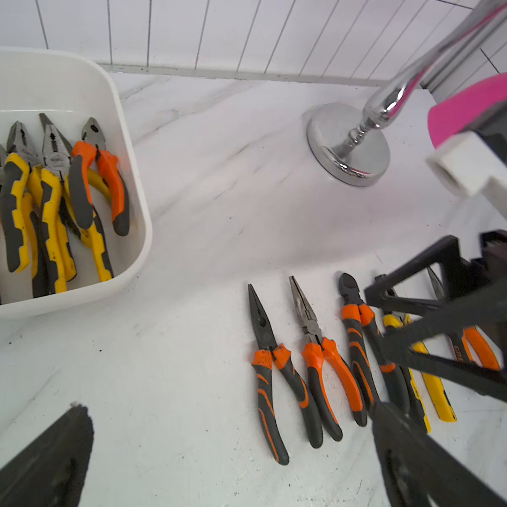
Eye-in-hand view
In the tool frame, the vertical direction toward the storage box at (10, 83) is up.
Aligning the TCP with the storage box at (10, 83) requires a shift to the left.
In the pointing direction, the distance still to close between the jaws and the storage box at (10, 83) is 28.1 cm.
